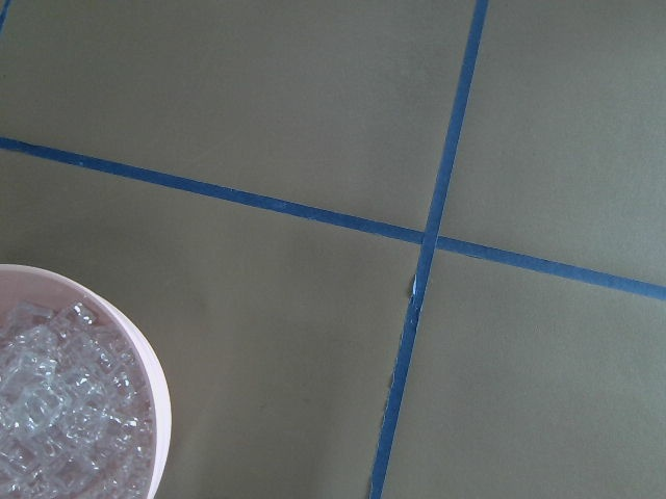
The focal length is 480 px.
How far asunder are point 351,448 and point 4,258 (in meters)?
0.31

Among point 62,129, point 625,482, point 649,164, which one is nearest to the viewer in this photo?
point 625,482

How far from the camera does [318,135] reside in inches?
15.41

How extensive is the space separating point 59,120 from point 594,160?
43.8 cm

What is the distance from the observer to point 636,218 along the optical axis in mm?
370

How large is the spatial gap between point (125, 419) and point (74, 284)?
0.10 metres

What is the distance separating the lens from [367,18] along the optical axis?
16.02 inches

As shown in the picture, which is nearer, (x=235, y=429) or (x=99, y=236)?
(x=235, y=429)

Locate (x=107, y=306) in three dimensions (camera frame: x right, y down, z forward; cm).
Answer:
(-13.3, 3.4, 28.3)

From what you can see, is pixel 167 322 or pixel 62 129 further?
pixel 62 129

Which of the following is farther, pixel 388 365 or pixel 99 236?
pixel 99 236

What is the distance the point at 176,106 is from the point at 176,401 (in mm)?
237

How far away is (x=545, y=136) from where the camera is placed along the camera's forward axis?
0.38 meters

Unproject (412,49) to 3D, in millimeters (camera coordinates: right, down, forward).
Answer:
(65, -166, 401)

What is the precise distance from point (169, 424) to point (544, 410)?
0.26m

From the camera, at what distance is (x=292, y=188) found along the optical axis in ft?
1.26

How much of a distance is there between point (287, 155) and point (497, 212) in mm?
173

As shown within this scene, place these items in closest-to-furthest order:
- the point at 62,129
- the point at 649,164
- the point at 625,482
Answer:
the point at 625,482 → the point at 649,164 → the point at 62,129

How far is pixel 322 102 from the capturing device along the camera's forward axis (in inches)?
15.59

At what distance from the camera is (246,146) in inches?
15.45

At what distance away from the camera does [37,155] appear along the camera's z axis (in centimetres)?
39.8

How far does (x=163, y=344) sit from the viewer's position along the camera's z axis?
1.208 feet

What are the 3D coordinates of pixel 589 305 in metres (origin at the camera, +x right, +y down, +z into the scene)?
(0.192, 0.043, 0.361)
